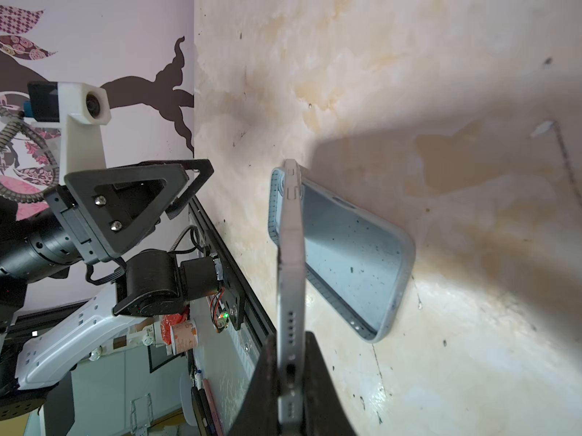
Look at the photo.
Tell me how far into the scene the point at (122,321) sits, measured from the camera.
It's 36 cm away.
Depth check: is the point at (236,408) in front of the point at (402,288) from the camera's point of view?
No.
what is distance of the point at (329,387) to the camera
I'd estimate 7 cm.
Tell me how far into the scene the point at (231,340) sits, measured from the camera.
Maybe 43 cm.
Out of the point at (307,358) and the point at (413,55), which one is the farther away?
That would be the point at (413,55).
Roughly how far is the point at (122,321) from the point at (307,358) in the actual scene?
roughly 38 cm
